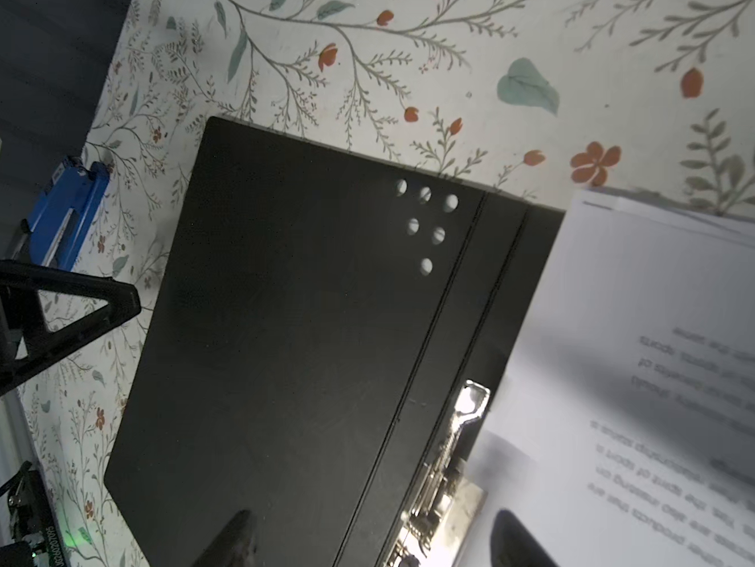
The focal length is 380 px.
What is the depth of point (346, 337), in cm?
20.6
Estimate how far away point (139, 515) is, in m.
0.302
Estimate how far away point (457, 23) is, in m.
0.189
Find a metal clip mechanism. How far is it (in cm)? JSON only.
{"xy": [437, 518], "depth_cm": 16.6}
